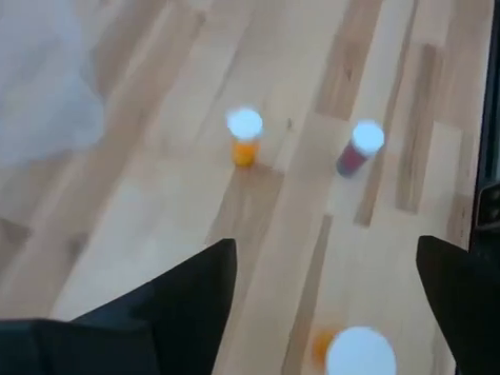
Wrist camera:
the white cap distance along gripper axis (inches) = 3.0
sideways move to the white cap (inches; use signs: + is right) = 1.3
